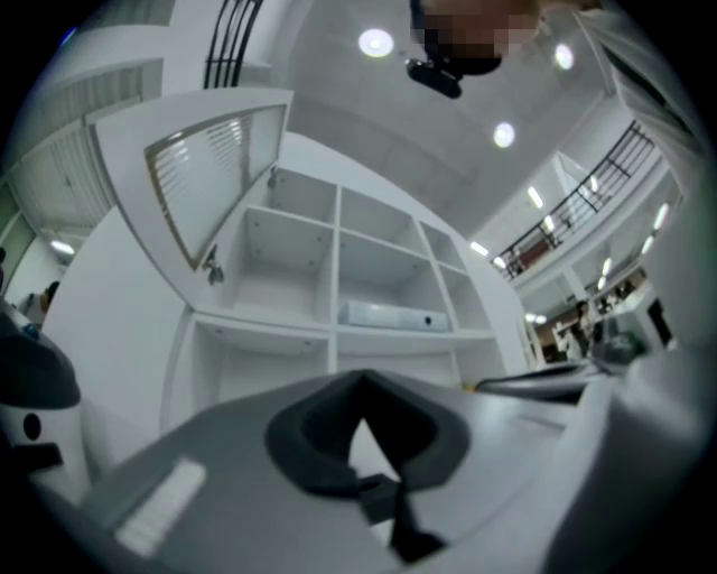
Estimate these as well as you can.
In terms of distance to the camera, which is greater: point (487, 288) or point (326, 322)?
point (487, 288)
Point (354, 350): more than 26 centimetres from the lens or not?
yes
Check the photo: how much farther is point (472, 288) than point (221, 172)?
approx. 50.9 centimetres
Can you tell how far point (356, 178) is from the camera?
approx. 140.2 centimetres
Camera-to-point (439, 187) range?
approx. 473.1 centimetres
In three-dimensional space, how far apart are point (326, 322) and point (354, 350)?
approx. 17.4 centimetres
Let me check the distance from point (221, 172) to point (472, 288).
approx. 96.0 centimetres
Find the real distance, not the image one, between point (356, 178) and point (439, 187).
approx. 478.8 centimetres
